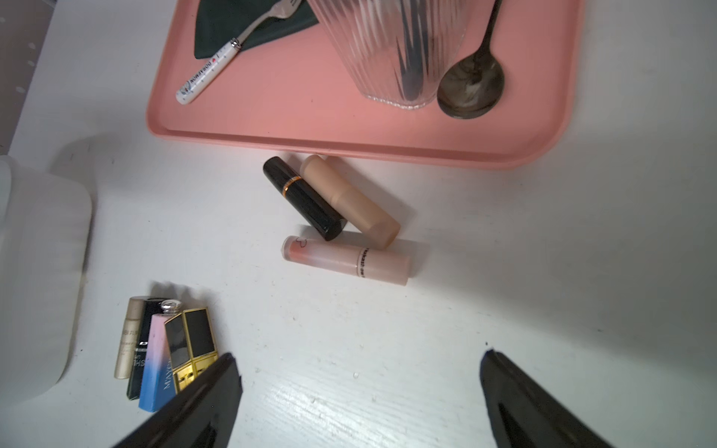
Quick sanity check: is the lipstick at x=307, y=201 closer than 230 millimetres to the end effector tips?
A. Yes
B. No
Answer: A.
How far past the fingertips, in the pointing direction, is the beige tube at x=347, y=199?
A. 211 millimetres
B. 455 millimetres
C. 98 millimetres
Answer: C.
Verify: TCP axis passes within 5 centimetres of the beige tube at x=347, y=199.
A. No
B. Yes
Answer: B.
